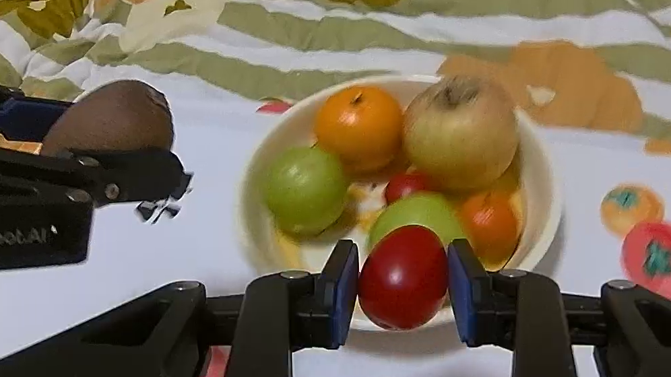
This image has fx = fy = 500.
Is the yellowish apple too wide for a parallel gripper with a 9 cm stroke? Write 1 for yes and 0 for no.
0

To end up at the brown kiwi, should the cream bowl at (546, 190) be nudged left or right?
Left.

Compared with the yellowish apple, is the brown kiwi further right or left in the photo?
Left.

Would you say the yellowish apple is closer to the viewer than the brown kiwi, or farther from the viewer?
Farther.

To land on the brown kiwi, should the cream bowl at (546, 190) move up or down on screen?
Up.

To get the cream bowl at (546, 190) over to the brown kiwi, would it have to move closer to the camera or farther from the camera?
Closer.

